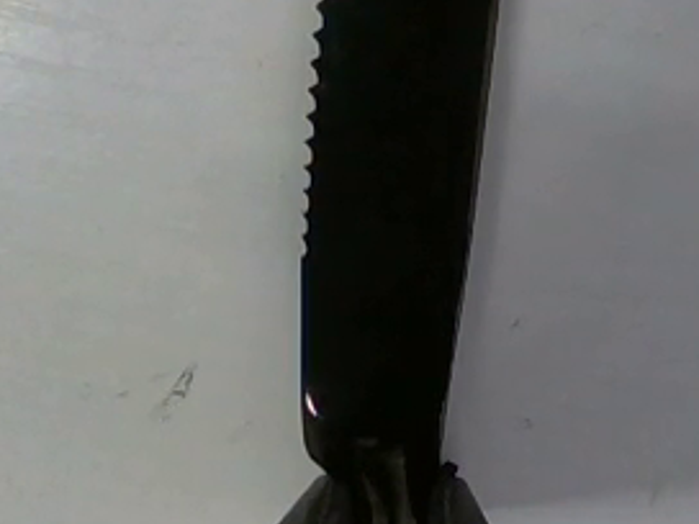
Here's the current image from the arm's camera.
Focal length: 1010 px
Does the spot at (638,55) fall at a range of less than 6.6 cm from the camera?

nope

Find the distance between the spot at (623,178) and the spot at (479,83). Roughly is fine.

2 cm

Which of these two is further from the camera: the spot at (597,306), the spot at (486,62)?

the spot at (597,306)

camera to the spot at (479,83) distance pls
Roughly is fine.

11 cm

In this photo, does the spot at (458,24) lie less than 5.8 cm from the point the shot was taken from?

nope

